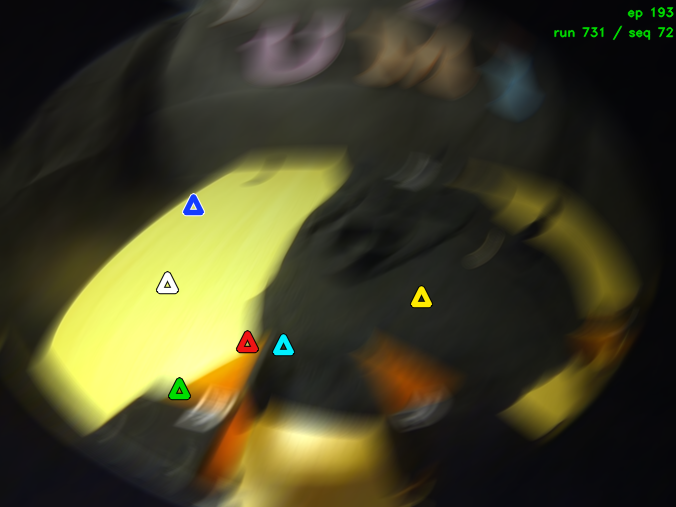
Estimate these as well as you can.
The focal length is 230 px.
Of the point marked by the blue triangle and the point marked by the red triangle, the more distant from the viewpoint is the point marked by the blue triangle.
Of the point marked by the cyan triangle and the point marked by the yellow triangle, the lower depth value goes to the point marked by the cyan triangle.
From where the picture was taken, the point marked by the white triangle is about 19 centimeters away.
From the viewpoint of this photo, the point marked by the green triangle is 7 centimeters away.
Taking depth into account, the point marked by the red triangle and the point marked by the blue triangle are 34 centimeters apart.
